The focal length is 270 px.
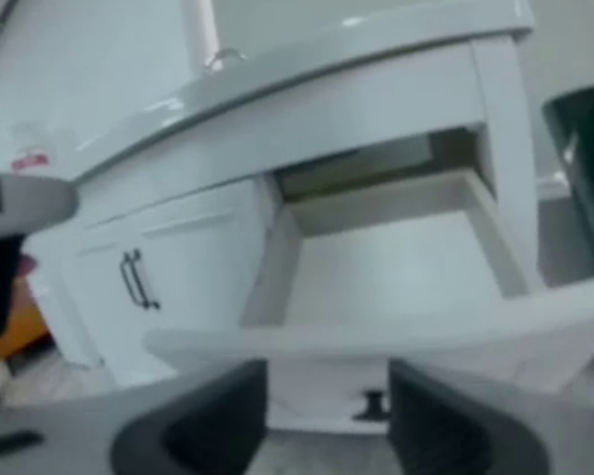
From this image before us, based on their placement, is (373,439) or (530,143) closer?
(530,143)

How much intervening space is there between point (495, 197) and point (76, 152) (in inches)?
26.42

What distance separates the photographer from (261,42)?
89.2 cm

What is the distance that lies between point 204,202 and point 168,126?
0.395 feet

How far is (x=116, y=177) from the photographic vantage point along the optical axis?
444 mm

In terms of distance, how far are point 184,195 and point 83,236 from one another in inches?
13.35

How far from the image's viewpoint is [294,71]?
11.14 inches

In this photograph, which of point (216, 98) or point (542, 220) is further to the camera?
point (542, 220)

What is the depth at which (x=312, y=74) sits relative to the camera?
0.930 ft

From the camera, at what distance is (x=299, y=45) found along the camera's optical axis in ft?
0.893

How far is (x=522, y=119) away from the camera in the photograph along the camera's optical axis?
0.727 feet

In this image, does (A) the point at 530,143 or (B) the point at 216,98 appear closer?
(A) the point at 530,143

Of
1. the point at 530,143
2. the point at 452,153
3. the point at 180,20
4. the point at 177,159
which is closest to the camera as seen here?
the point at 530,143

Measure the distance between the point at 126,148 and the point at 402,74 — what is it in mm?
410

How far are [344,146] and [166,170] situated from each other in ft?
0.912

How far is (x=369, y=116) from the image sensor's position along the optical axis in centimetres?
28.2

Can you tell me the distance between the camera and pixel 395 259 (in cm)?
30.8

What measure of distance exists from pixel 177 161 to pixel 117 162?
14.5 cm

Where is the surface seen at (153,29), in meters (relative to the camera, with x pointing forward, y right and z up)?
(0.845, -0.575, 0.805)

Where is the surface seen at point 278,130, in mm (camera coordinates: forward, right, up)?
(323, -25, 133)

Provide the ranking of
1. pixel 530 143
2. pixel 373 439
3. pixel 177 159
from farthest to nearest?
pixel 373 439 → pixel 177 159 → pixel 530 143

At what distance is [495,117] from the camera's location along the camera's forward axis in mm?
233

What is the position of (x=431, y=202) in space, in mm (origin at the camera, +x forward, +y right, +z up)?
(320, 171, 45)
